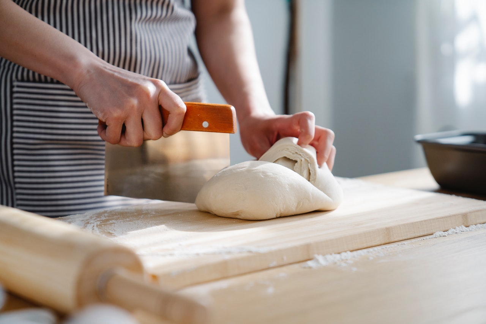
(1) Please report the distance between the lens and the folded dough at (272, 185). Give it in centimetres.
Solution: about 72.9 cm
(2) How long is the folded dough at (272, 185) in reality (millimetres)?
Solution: about 151 mm
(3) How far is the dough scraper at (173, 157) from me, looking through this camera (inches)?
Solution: about 31.4 in
